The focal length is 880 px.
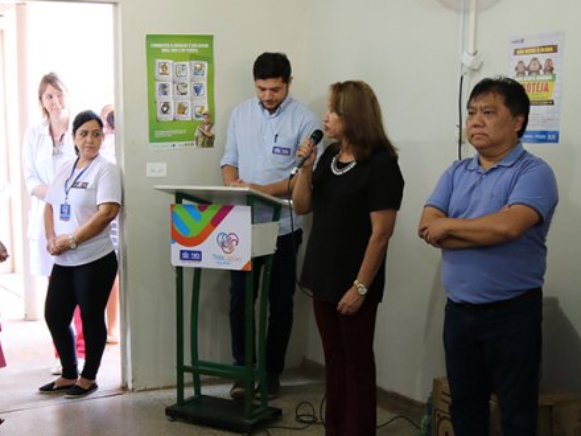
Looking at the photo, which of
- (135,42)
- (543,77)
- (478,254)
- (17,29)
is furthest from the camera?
(17,29)

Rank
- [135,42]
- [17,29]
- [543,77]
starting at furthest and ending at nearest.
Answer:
[17,29]
[135,42]
[543,77]

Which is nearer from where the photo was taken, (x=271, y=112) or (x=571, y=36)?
(x=571, y=36)

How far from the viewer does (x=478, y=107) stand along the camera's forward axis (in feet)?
10.7

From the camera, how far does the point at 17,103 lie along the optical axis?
24.5 ft

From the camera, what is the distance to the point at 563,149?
3.84 m

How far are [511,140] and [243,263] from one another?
140 centimetres

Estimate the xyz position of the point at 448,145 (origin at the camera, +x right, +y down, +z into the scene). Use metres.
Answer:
(0.75, -0.34, 4.43)

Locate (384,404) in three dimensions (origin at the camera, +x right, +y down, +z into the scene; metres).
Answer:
(0.51, 1.01, 4.78)

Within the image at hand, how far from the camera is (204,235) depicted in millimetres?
4229

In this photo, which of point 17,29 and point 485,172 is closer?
point 485,172

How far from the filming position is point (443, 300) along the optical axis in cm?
447

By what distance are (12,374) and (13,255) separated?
9.65 feet

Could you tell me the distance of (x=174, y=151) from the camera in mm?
4944

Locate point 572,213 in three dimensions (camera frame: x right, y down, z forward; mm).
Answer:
(1150, -11, 3806)

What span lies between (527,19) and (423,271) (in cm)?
131

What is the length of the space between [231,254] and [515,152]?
1.44m

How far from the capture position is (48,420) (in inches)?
170

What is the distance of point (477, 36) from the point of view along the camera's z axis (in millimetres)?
4262

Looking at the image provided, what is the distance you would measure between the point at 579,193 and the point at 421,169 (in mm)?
969

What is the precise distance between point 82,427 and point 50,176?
71.9 inches

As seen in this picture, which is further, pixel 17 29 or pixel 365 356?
pixel 17 29

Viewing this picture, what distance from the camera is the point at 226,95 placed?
5.08m
